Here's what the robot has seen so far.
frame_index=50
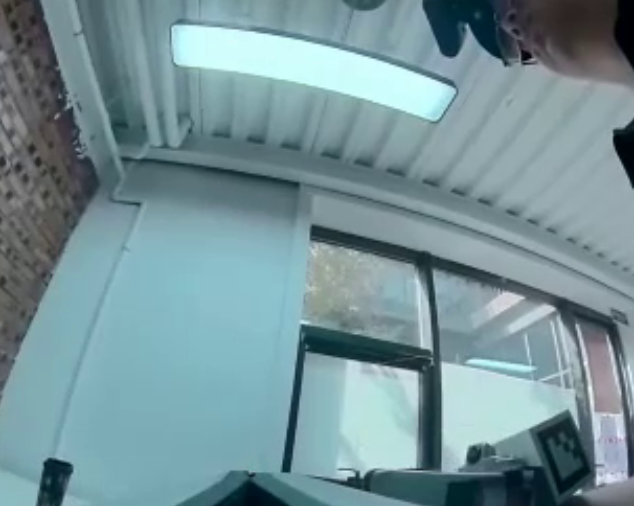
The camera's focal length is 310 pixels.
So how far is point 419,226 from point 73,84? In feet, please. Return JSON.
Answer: {"result_ft": 7.5}
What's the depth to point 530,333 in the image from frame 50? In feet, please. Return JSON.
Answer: {"result_ft": 8.2}
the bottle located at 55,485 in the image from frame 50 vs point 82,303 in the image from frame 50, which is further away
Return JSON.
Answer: {"result": "point 82,303 in the image from frame 50"}
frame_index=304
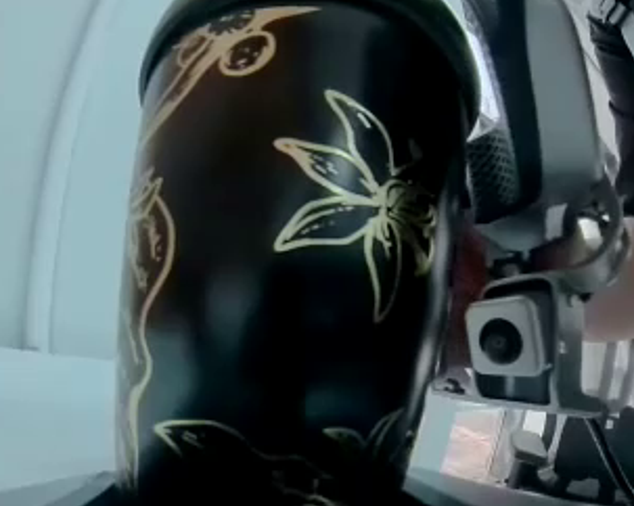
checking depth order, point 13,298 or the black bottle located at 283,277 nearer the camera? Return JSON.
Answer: {"result": "black bottle located at 283,277"}
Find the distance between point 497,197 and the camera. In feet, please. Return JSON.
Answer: {"result_ft": 0.4}
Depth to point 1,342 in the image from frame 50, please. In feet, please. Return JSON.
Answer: {"result_ft": 3.1}
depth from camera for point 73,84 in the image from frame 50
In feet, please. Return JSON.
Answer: {"result_ft": 4.3}
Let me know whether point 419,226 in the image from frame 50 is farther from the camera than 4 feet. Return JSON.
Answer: {"result": true}
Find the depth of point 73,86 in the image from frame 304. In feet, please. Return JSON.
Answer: {"result_ft": 1.5}
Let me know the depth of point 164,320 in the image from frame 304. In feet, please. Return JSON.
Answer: {"result_ft": 0.2}
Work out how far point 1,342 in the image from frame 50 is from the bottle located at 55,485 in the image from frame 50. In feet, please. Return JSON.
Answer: {"result_ft": 2.9}
